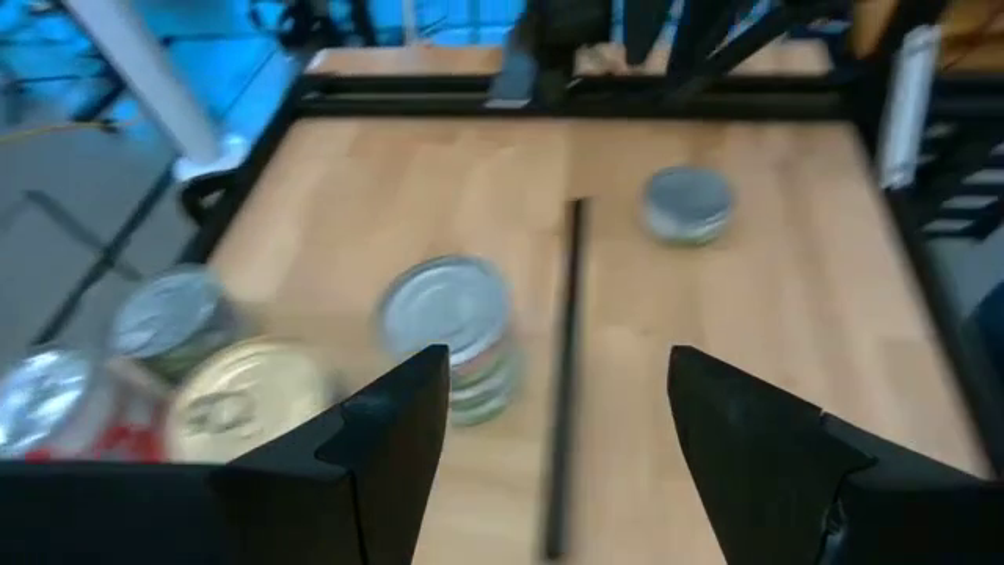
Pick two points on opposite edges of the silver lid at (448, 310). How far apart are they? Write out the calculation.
Actual size ≈ 8.4 cm
Edges: (380, 310), (509, 310)
Size in pixels = 509 − 380 = 129 px
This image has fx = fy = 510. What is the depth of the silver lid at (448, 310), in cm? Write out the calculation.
Distance from the camera = focal length × actual size / size in pixels = 510 × 8.4 / 129 = 33.2 cm
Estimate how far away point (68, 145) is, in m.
2.257
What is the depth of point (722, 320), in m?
0.455
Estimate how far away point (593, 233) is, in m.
0.532
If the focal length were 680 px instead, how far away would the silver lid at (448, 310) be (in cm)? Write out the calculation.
Distance from the camera = focal length × actual size / size in pixels = 680 × 8.4 / 129 = 44.3 cm
